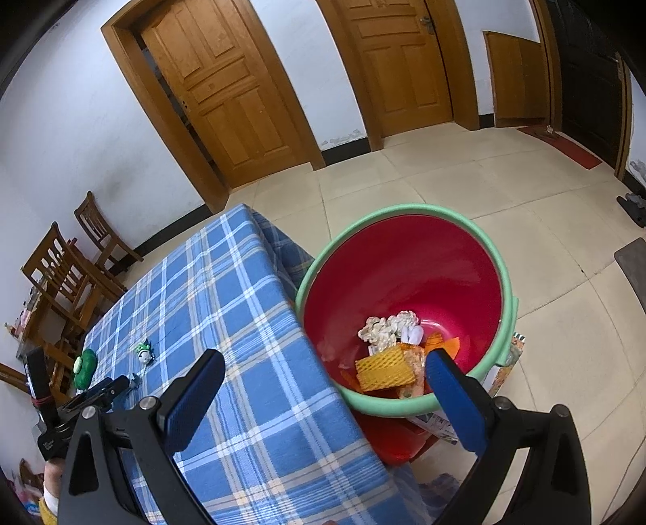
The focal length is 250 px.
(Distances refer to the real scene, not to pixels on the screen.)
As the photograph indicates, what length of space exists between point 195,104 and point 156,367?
2038mm

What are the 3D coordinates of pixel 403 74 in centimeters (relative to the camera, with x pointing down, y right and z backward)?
(-156.8, 60.4, -132.8)

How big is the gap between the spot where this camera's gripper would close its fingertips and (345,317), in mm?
272

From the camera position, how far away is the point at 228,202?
190.2 centimetres

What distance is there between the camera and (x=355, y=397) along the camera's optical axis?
191 mm

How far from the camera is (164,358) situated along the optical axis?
26.2 cm

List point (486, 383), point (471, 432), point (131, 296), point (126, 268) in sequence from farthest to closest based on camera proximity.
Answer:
point (126, 268), point (131, 296), point (486, 383), point (471, 432)

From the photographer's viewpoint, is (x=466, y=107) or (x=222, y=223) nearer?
(x=222, y=223)

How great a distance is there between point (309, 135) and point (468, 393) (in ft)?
5.774

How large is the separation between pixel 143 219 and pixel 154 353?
6.891ft

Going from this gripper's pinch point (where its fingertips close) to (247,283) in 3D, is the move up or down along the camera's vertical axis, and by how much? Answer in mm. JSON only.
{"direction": "up", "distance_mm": 34}

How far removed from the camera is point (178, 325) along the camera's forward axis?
0.290 meters

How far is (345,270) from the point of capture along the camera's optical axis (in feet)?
1.153

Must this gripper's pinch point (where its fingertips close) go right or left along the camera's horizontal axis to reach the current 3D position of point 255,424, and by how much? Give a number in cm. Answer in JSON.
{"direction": "left", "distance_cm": 5.8}

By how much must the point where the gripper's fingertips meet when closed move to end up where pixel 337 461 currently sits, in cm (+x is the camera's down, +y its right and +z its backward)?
(8.9, 0.8, -1.0)

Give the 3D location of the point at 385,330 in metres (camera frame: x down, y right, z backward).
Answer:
(0.086, 0.107, -0.417)

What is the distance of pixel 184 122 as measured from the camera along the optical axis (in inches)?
60.37

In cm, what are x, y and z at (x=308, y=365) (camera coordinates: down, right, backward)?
(6.9, -1.2, -19.6)

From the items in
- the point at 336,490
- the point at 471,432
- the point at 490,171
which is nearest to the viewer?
the point at 471,432

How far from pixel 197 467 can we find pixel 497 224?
1.198 meters

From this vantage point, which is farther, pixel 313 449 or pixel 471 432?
pixel 313 449

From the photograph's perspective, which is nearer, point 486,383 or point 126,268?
point 486,383

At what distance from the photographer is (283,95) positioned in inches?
48.94

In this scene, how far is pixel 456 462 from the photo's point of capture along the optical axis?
44.5 cm

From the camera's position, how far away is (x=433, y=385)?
0.097m

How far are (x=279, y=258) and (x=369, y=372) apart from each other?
1.033ft

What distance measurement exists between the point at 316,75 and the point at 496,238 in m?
1.379
